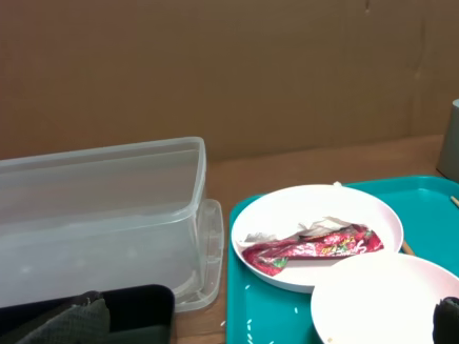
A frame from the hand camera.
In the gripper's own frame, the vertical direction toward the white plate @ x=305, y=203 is down.
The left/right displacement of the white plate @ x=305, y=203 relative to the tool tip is 4 centimeters to the right.
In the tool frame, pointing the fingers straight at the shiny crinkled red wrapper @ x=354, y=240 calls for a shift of 8 centimeters to the right and 13 centimeters down.
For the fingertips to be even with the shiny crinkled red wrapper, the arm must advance 22 centimeters.
